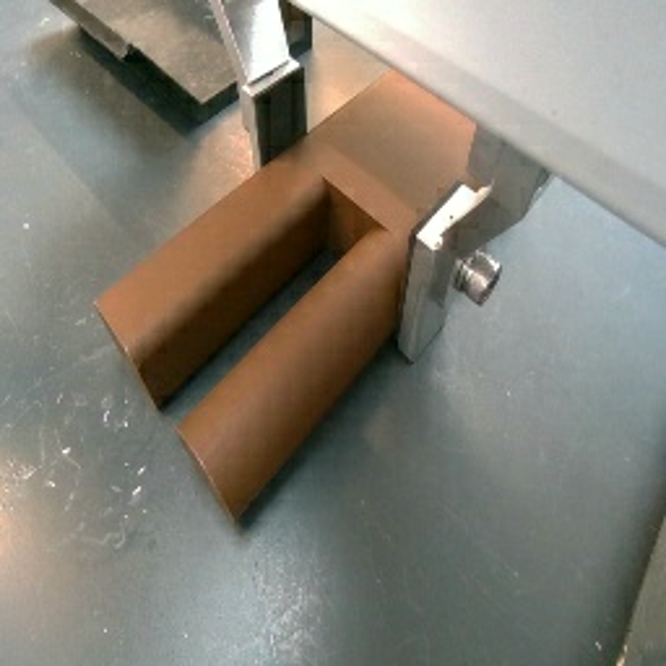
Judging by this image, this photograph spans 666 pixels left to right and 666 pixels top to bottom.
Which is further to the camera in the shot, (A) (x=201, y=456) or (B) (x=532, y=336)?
(B) (x=532, y=336)

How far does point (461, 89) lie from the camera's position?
0.242 ft

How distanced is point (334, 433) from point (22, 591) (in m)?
0.086

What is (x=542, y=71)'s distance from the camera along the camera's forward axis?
6.2cm

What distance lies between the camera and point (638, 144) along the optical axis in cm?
5.7

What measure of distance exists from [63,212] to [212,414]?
11.2 cm

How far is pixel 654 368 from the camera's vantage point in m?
0.131

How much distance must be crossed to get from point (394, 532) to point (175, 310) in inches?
3.00

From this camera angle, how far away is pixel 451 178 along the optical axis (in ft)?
0.466

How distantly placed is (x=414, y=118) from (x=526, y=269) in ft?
0.201

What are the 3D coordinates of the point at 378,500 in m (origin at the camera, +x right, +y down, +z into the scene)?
(0.015, 0.035, 0.112)

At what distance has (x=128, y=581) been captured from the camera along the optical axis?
10.3 cm

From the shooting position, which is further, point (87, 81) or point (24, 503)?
point (87, 81)

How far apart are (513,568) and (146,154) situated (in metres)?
0.185

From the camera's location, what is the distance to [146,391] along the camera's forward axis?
12.8 centimetres

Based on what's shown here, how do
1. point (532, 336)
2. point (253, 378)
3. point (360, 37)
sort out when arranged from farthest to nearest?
1. point (532, 336)
2. point (253, 378)
3. point (360, 37)

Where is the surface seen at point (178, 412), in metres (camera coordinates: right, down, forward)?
(-0.045, 0.018, 0.124)

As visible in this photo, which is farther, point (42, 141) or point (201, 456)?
point (42, 141)

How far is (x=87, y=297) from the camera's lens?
0.145 meters

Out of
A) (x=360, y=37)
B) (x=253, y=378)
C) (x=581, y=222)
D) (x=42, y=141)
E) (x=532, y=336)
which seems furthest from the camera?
(x=42, y=141)

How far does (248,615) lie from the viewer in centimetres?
9.9

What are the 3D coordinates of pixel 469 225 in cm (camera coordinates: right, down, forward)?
(3.9, -2.2, 10.8)

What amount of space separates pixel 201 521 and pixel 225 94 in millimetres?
153
